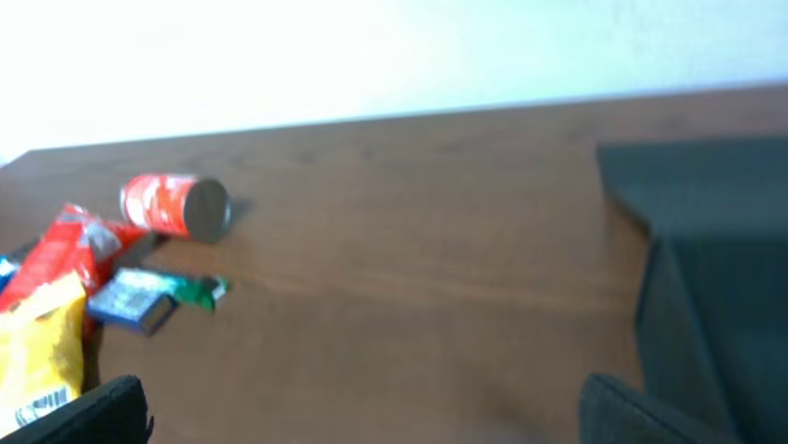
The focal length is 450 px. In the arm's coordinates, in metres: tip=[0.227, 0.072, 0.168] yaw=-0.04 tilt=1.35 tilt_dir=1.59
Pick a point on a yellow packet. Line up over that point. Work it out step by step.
Yellow packet: at (19, 380)
Where the gripper would land: below the picture
Error right in the picture ≈ -0.304 m
Error up in the picture ≈ 0.152 m
Picture right, in the arm's axes = (cos(yaw), sin(yaw)) = (cos(-0.04), sin(-0.04)) = (0.999, -0.040)
Picture up, in the arm's axes = (-sin(yaw), cos(yaw)) = (0.040, 0.999)
Move = error right × picture right + error up × picture up = -0.304 × (0.999, -0.040) + 0.152 × (0.040, 0.999) = (-0.298, 0.164) m
Goal = tip + move = (0.227, 0.072) + (-0.298, 0.164) = (-0.071, 0.236) m
Length of the move = √((-0.298)² + 0.164²) = 0.340 m
Already lined up (within 0.02 m)? 0.340 ≥ 0.02, so no
